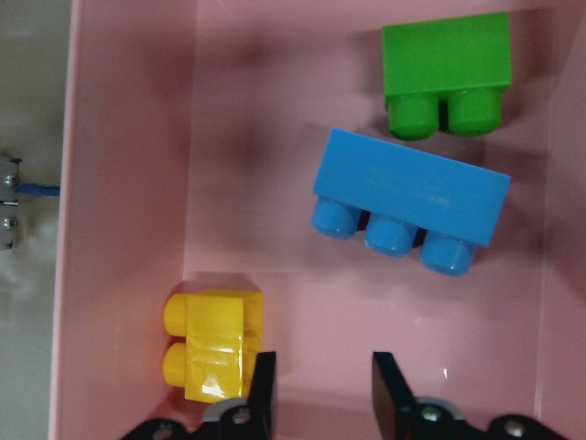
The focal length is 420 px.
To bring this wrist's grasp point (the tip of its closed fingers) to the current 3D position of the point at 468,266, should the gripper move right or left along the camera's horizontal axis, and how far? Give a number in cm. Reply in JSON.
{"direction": "right", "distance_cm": 8.6}

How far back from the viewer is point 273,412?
0.427ft

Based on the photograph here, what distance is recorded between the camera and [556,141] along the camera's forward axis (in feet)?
0.810

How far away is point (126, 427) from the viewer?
0.793 feet

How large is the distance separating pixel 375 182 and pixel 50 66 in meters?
0.268

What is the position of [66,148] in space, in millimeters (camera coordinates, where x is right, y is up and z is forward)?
(-106, 32, 194)

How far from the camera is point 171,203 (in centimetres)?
28.2

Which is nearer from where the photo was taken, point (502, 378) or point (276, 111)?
point (502, 378)

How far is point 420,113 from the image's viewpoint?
0.790ft

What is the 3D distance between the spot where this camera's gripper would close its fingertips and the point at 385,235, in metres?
0.106

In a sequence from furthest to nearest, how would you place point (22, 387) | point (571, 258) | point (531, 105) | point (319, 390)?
point (22, 387) → point (319, 390) → point (531, 105) → point (571, 258)

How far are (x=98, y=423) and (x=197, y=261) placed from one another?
116 mm

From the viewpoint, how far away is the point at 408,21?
0.272 metres

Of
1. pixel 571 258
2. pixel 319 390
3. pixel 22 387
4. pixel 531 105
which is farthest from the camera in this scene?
pixel 22 387

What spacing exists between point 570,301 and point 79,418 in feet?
0.835

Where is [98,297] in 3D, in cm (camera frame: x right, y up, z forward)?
(-10.1, -4.0, 21.6)

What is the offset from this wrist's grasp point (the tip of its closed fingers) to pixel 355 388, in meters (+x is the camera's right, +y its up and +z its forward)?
(0.026, -0.051, 0.114)

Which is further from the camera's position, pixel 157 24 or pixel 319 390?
pixel 319 390

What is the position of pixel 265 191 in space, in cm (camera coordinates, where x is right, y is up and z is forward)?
(-2.1, 1.9, 29.0)

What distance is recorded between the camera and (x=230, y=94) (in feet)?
0.975

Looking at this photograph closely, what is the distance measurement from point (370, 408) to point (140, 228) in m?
0.182

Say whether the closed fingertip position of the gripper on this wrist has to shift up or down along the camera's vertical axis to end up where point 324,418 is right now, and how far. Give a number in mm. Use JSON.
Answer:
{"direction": "down", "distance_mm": 72}

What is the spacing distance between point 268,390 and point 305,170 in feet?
0.583

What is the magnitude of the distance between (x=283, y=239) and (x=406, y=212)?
8.8 centimetres

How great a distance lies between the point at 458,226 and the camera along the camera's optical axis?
0.762 feet

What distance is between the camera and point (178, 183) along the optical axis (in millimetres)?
289

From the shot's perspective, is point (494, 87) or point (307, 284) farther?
point (307, 284)
